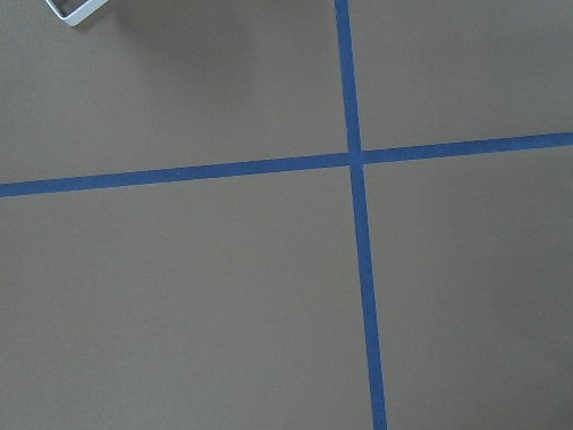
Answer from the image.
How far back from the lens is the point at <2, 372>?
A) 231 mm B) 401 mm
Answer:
B
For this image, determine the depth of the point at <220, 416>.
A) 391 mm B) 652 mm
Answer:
A
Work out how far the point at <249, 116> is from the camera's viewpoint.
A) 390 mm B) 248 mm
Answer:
A
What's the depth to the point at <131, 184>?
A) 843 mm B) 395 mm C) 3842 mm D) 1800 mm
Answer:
B
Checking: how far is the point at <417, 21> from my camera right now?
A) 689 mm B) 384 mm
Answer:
B
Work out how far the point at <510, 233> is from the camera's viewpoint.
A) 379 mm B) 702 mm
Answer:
A
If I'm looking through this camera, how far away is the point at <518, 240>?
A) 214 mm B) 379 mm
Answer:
B
